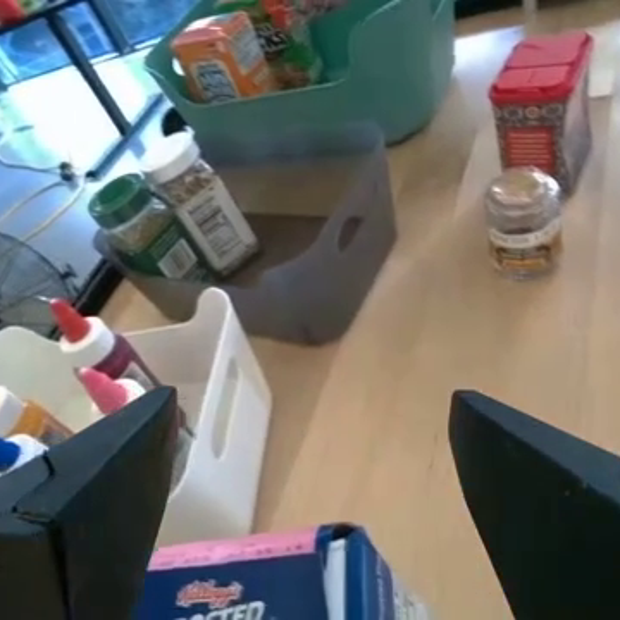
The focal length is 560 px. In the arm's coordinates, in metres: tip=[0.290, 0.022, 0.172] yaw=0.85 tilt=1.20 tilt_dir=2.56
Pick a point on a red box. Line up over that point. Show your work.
Red box: pixel (539, 86)
Going straight down, the gripper lands at: (384, 553)
Error right in the image ≈ 0.132 m
Error up in the image ≈ 0.261 m
Image right, in the arm's axes = (cos(yaw), sin(yaw)) = (cos(0.85), sin(0.85)) = (0.660, 0.751)
Image up, in the arm's axes = (-sin(yaw), cos(yaw)) = (-0.751, 0.660)
Move = error right × image right + error up × image up = 0.132 × (0.660, 0.751) + 0.261 × (-0.751, 0.660) = (-0.109, 0.271) m
Goal = tip + move = (0.290, 0.022) + (-0.109, 0.271) = (0.181, 0.293) m
Distance to move = √((-0.109)² + 0.271²) = 0.292 m
Lined up to begin with (within 0.02 m)? 0.292 ≥ 0.02, so no
